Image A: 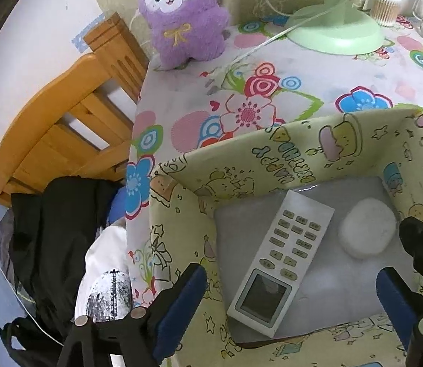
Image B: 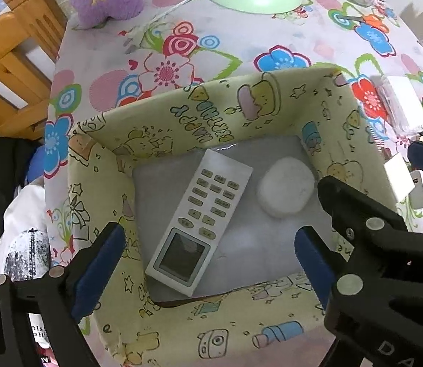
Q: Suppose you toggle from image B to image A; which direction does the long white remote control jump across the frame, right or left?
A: right
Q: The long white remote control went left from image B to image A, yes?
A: no
